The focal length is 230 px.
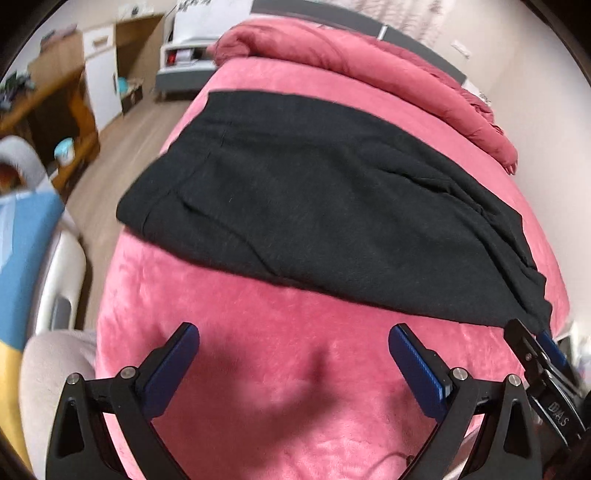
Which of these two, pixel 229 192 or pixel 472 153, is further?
pixel 472 153

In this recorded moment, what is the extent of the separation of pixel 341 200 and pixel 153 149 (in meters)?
1.13

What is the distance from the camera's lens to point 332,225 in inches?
8.94

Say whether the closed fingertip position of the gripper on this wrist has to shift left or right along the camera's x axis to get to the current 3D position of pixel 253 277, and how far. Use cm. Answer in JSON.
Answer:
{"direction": "left", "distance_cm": 3.6}

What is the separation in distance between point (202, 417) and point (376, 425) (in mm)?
151

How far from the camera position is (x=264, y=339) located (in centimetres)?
18.1

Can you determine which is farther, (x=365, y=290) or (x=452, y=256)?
(x=452, y=256)

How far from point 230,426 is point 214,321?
9.0cm

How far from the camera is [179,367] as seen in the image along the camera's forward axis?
8.3 centimetres

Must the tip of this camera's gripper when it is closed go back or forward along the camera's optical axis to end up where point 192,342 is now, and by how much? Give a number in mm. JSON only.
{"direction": "back", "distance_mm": 29}

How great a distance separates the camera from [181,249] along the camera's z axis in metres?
0.19

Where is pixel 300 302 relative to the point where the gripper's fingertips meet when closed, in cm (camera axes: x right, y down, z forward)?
(0.6, 0.6, 7.4)

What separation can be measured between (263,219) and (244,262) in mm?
46

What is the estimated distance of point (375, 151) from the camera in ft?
0.99

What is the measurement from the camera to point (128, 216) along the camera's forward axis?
179mm

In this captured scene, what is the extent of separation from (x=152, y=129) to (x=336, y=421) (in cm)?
151.1

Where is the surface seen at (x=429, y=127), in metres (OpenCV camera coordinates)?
(0.453, -0.436, 0.570)

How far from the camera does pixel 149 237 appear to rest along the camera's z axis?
18.5 cm

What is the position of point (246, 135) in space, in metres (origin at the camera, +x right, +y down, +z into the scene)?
(-0.063, -0.166, 0.274)

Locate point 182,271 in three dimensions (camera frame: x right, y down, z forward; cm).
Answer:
(-10.1, 1.2, 19.1)

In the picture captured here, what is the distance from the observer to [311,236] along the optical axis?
0.21 meters

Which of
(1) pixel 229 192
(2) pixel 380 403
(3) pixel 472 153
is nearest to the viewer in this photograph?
(2) pixel 380 403

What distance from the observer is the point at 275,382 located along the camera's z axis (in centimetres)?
16.5

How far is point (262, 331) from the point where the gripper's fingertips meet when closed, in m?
0.07

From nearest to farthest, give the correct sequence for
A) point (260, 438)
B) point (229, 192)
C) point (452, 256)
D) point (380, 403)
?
1. point (260, 438)
2. point (380, 403)
3. point (229, 192)
4. point (452, 256)

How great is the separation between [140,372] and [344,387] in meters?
0.17

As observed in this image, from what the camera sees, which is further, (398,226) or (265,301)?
(398,226)
